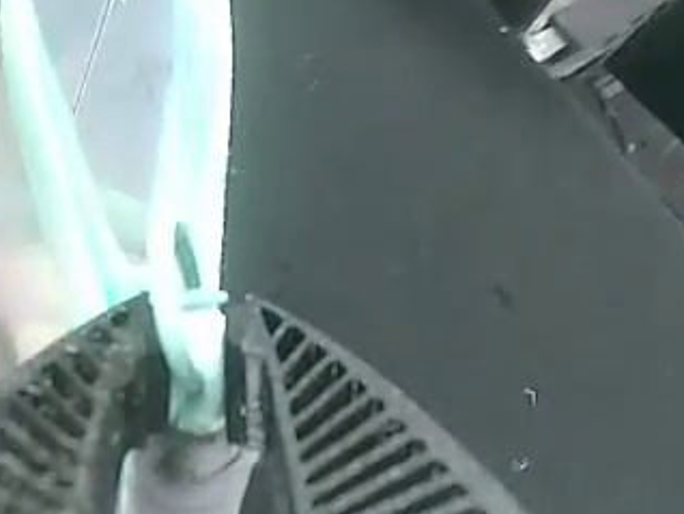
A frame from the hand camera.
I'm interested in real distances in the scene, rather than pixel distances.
distance between point [540, 379] and point [246, 259]:
142 mm
measured depth of point [510, 390]:
434 mm
point [646, 263] / point [523, 392] distance:
117 mm
true distance point [293, 26] to point [510, 390]:
202 mm
shallower of point [540, 379] and point [426, 29]:
point [540, 379]
camera range to point [523, 392]:
437 mm
point [293, 26] z-depth:
481 mm
farther one between point [646, 263] and point [246, 259]:
point [646, 263]
